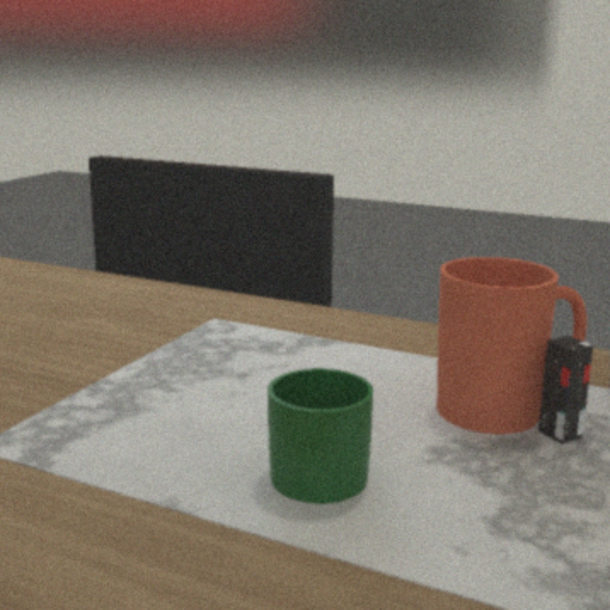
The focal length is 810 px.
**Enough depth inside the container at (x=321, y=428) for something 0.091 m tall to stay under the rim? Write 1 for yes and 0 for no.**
0

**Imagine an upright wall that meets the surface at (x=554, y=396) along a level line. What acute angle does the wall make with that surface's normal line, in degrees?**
roughly 90 degrees

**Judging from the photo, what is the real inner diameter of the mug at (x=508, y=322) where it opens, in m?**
roughly 0.080 m

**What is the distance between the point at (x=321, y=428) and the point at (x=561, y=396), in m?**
roughly 0.195 m

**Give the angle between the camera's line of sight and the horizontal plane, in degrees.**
roughly 18 degrees

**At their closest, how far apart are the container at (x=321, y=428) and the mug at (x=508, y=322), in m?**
roughly 0.094 m

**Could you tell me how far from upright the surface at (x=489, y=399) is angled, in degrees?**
roughly 2 degrees

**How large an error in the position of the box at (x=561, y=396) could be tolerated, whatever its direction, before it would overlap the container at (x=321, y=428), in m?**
roughly 0.144 m

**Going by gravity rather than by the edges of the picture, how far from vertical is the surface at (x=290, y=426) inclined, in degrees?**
roughly 1 degree

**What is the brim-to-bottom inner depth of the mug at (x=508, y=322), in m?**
roughly 0.110 m

